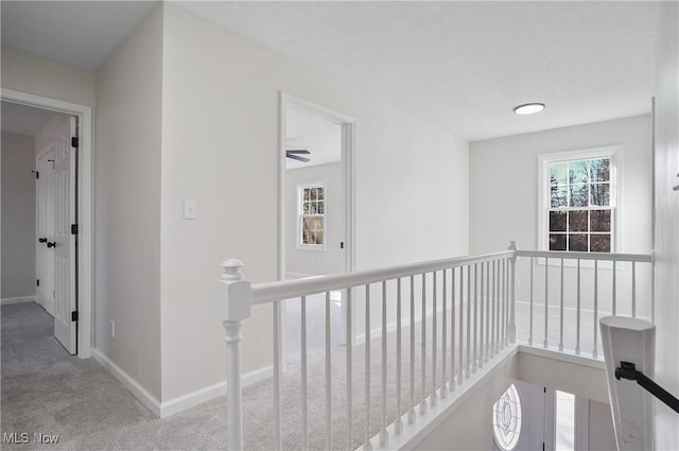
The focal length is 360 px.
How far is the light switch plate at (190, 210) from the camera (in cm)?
214.1
